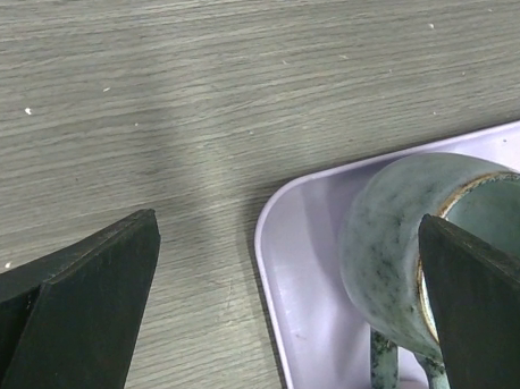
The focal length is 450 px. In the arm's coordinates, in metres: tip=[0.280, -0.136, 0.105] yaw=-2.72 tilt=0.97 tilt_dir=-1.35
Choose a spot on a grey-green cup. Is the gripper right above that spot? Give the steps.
Grey-green cup: pixel (396, 226)
Going straight down, the gripper lands at: (241, 211)
Gap right in the picture ~ 0.050 m
Gap up in the picture ~ -0.004 m
Picture right, in the arm's axes = (cos(yaw), sin(yaw)) = (cos(-2.72), sin(-2.72)) = (-0.912, -0.409)
Picture up, in the arm's axes = (-sin(yaw), cos(yaw)) = (0.409, -0.912)
Move = gap right * picture right + gap up * picture up = 0.050 * (-0.912, -0.409) + (-0.004) * (0.409, -0.912) = (-0.047, -0.017) m
Target = tip + move = (0.280, -0.136) + (-0.047, -0.017) = (0.233, -0.153) m
Distance to move = sqrt((-0.047)**2 + (-0.017)**2) = 0.050 m
Lined up (within 0.02 m)? 0.050 >= 0.02, so no
